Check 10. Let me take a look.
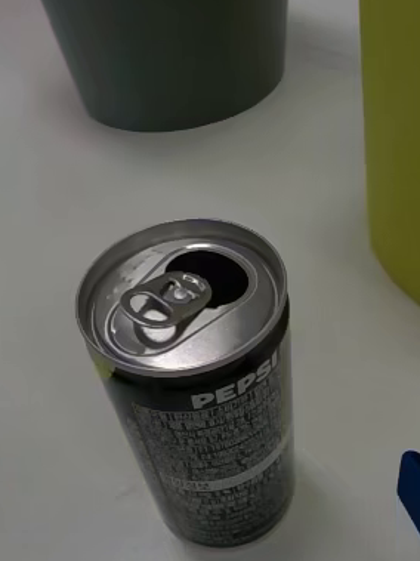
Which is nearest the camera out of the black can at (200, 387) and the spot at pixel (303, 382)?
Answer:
That would be the black can at (200, 387).
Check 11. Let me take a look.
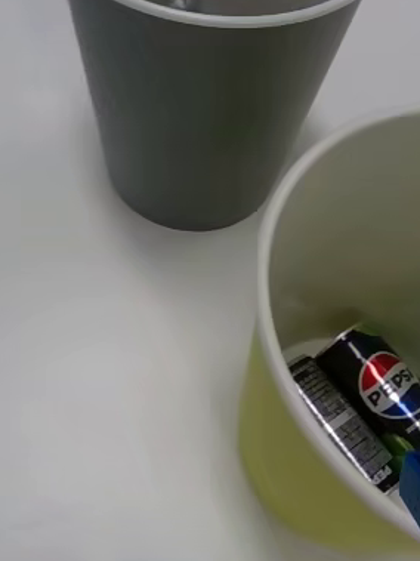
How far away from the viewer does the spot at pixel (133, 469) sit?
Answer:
40.3 centimeters, roughly.
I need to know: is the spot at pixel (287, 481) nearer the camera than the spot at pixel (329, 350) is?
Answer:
yep
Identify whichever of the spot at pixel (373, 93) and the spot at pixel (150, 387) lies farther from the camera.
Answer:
The more distant is the spot at pixel (373, 93).
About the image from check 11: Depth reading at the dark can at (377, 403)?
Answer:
I'd estimate 39.7 centimeters.
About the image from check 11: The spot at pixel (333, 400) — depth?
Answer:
39.3 centimeters or so.
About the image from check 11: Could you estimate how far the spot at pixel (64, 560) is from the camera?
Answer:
36.7 centimeters from the camera.
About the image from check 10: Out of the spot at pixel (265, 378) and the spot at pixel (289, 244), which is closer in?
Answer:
It looks like the spot at pixel (265, 378) is nearer.
